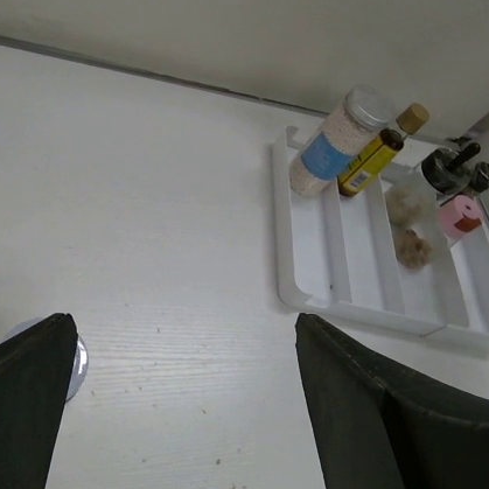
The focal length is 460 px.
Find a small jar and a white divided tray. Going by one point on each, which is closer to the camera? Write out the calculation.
Small jar: at (361, 114), depth ≈ 50.7 cm
White divided tray: at (341, 271), depth ≈ 56.9 cm
Depths: 50.7 < 56.9
Answer: small jar
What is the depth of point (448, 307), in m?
0.622
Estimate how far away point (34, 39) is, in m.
0.574
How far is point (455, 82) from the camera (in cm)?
75.1
